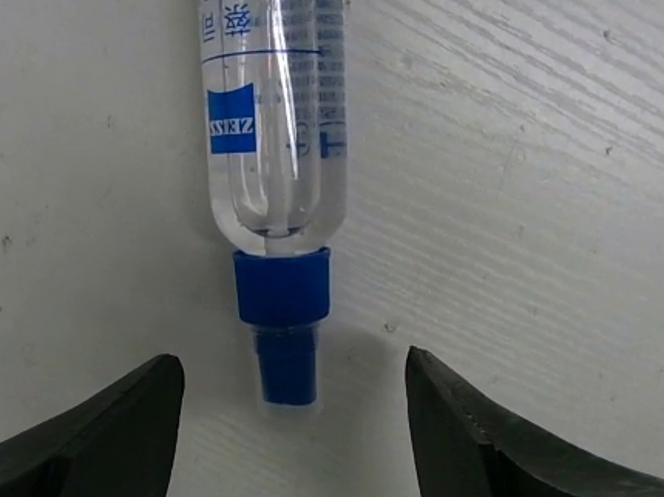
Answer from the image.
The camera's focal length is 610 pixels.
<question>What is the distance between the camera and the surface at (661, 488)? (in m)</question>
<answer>0.068 m</answer>
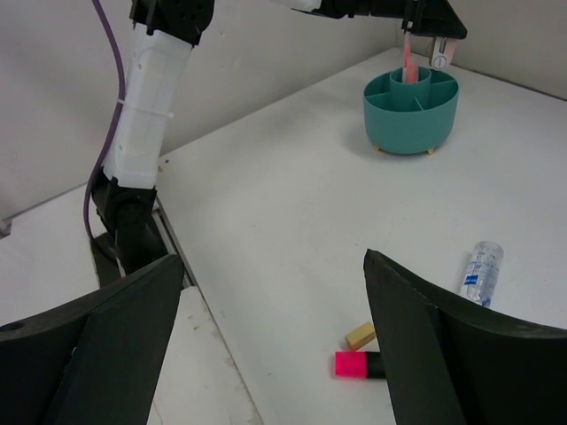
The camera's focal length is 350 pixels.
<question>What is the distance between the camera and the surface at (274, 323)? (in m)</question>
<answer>0.430 m</answer>
